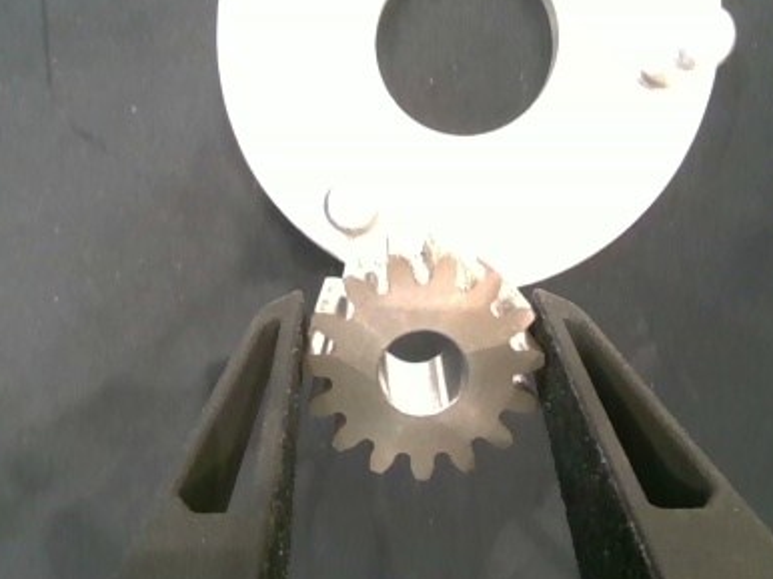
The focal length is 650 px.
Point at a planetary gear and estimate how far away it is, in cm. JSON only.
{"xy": [423, 375], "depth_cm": 12.3}
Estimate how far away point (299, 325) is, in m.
0.108
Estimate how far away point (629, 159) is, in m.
0.181
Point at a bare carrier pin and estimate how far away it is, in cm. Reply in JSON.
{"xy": [349, 209], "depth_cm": 18.2}
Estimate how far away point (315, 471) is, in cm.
21.0
